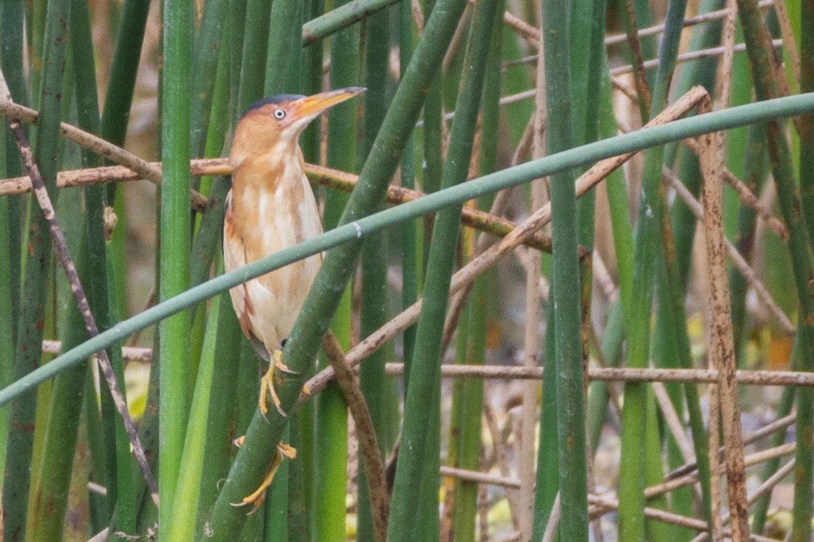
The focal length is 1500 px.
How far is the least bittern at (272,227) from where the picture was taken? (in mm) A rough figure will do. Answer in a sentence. The least bittern at (272,227) sits about 916 mm away.
